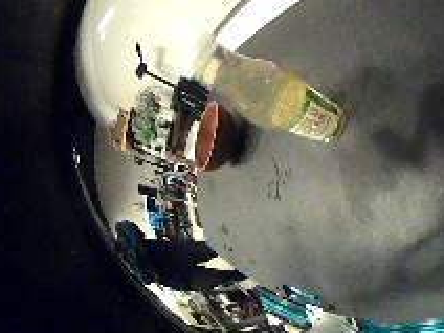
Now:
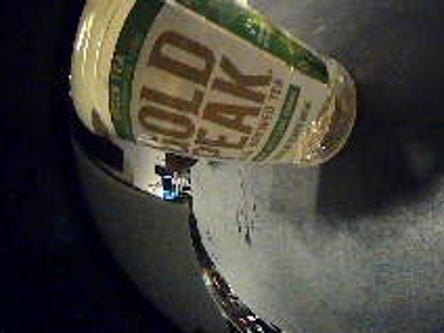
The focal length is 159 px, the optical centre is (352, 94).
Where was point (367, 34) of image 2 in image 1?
[338, 90]
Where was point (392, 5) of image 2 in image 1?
[349, 76]
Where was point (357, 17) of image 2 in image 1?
[333, 81]
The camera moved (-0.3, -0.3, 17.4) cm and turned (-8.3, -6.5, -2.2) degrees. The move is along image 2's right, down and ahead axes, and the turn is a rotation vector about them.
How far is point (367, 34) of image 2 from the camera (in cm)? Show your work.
In image 1: (338, 90)
Lens distortion: small
Corrected for the turn = (338, 90) rotated by (8.3, 6.5, 2.2) degrees = (357, 67)
Disparity in y = 67 - 34 = 33 px
Pixels from centre = 67 - 94 = -27 px
Depth = (focal length · move down - pixels from centre · move ahead) / disparity = (159 · (-0.3) - (-27) · 17.4) / 33 = (-47.7 - (-469.8)) / 33 = 422.1 / 33 = 12.8 cm
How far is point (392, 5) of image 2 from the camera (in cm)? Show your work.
In image 1: (349, 76)
Lens distortion: too large to triangulate
Depth by eye ≈ 11.9 cm
